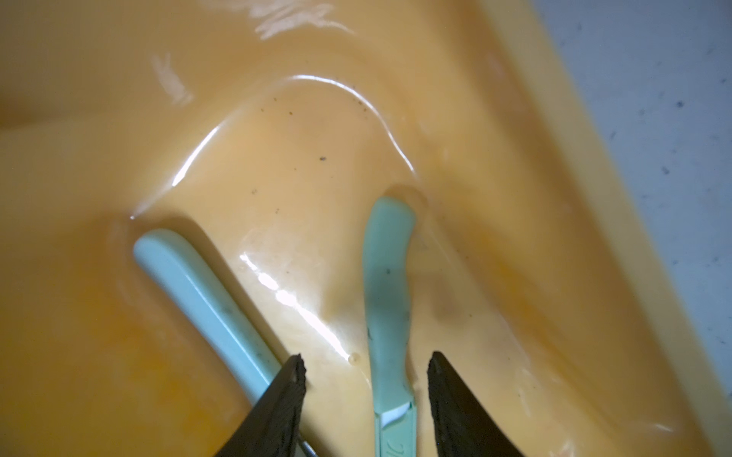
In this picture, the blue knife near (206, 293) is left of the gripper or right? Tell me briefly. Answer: To line up with the blue knife near (206, 293), the gripper must shift left.
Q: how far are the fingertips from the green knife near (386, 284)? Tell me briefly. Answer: The separation between the fingertips and the green knife near (386, 284) measures 3.1 centimetres.
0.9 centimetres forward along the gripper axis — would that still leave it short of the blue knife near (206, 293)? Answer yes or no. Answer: yes
